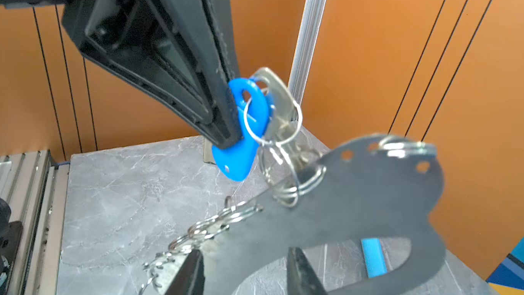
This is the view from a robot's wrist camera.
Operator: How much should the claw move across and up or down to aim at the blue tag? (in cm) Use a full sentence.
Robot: Centering the claw on the blue tag means moving it 0.3 centimetres to the left and 1.5 centimetres up.
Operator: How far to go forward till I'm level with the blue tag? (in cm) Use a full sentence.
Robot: Counting only the direction the gripper points, the blue tag is ahead of the jaw tips by 3.6 centimetres.
